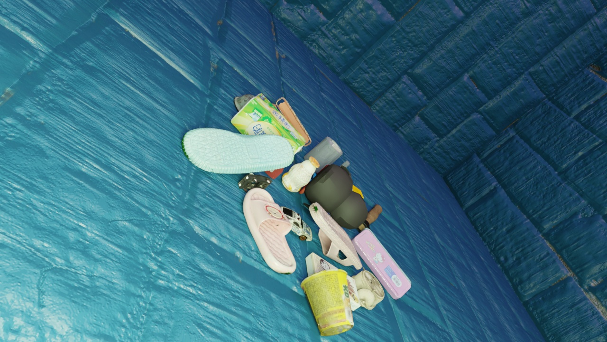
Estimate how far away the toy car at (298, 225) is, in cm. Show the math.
Endpoints: (281, 206), (310, 241)
Physical span ≈ 10.9 cm
Apparent span = √((310 - 281)² + (241 - 206)²) = 45 px
Focal length ≈ 440 px
Distance = focal length · physical span / apparent span = 440 · 10.9 / 45 = 106.6 cm
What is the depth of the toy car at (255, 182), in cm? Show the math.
Endpoints: (238, 185), (272, 180)
Physical span ≈ 8.1 cm
Apparent span = √((272 - 238)² + (185 - 180)²) = 34 px
Distance = focal length · physical span / apparent span = 440 · 8.1 / 34 = 104.8 cm
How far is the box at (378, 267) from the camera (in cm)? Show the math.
Endpoints: (358, 233), (404, 294)
Physical span ≈ 22.6 cm
Apparent span = √((404 - 358)² + (294 - 233)²) = 76 px
Distance = focal length · physical span / apparent span = 440 · 22.6 / 76 = 130.8 cm
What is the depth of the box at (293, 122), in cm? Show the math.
Endpoints: (278, 98), (310, 144)
Physical span ≈ 18.1 cm
Apparent span = √((310 - 278)² + (144 - 98)²) = 56 px
Distance = focal length · physical span / apparent span = 440 · 18.1 / 56 = 142.2 cm
